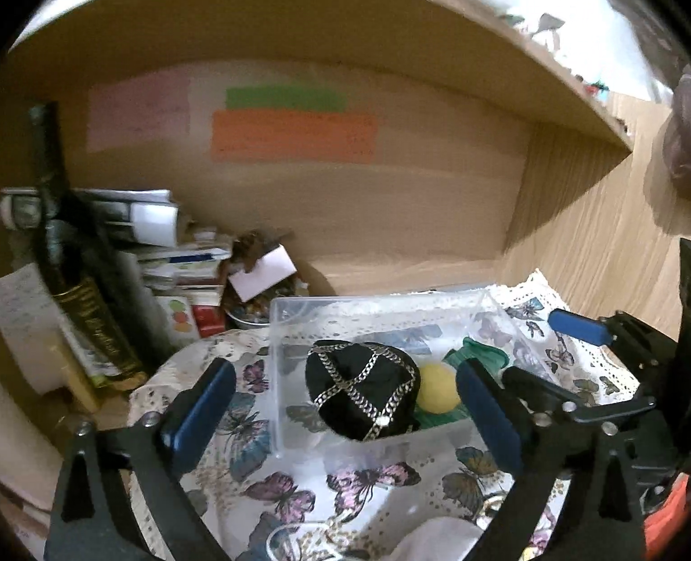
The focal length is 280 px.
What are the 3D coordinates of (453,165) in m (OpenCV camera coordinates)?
(0.167, -0.179, 0.380)

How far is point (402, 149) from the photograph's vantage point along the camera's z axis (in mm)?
347

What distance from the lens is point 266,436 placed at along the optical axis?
21.1 centimetres

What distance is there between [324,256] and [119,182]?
0.307 meters

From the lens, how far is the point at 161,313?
0.748 feet

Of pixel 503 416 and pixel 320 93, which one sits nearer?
pixel 503 416

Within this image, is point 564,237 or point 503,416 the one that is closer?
point 503,416

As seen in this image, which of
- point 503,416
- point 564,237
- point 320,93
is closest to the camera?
point 503,416

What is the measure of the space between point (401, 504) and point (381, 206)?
14.21 inches

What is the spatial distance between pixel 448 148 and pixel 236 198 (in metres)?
0.308

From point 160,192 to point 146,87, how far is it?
0.586ft

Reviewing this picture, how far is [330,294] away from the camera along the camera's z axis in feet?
1.417

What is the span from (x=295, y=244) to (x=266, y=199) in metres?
0.075

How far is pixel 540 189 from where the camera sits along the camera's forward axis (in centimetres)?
39.5

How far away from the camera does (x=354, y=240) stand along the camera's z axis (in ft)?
1.312

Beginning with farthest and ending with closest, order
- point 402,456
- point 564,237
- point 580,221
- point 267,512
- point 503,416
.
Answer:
point 564,237
point 580,221
point 402,456
point 267,512
point 503,416

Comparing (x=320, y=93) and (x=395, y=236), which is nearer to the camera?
(x=320, y=93)

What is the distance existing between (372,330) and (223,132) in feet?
1.000

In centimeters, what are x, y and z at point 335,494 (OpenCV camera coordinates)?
(-0.8, 17.1, 17.3)

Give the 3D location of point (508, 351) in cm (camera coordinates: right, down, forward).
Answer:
(18.4, 8.0, 26.8)

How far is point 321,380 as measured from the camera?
0.702ft

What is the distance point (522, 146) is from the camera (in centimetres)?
39.2

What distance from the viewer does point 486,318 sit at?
0.312m
